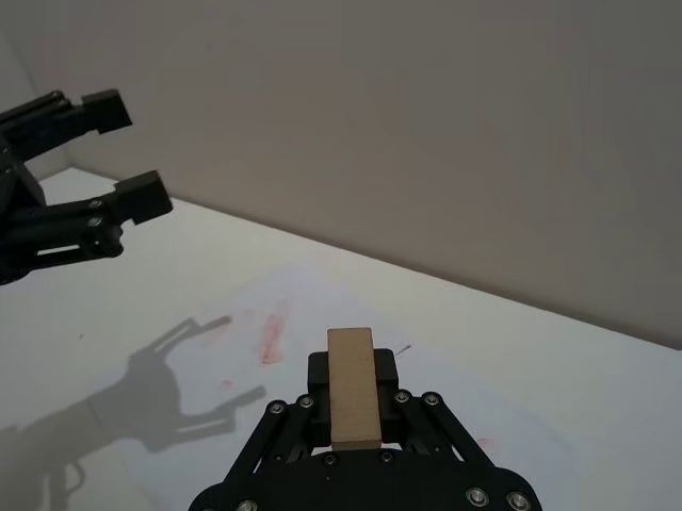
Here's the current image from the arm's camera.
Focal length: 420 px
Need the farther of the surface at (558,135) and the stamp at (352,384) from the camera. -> The farther one is the surface at (558,135).
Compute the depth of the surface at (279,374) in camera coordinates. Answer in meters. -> About 0.327 m.
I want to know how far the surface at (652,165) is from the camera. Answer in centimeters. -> Maybe 25.6 cm.
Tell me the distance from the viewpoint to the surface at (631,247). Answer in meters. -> Maybe 0.291 m.
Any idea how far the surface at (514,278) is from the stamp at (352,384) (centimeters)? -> My estimate is 25.4 cm.
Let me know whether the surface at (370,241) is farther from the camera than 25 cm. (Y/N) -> Y
